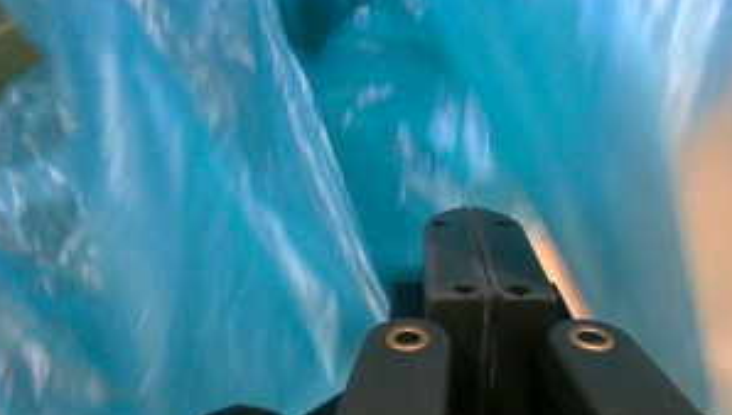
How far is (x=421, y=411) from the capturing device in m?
0.058

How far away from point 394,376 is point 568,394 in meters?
0.021

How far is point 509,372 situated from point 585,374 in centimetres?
1.9

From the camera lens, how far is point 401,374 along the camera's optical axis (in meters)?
0.064

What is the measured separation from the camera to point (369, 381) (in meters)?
0.063

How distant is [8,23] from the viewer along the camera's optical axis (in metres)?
0.216

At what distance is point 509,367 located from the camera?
0.262ft

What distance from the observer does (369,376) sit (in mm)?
64

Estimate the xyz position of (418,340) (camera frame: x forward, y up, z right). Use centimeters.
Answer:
(7.2, -1.8, 0.7)

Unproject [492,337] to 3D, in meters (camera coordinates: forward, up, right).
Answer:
(0.080, -0.020, 0.020)

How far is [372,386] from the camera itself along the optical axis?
2.45 inches

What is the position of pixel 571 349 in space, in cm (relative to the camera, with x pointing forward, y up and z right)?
(6.6, -1.8, 2.7)

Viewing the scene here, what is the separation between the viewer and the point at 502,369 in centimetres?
8.0

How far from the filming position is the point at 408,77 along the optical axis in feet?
0.610
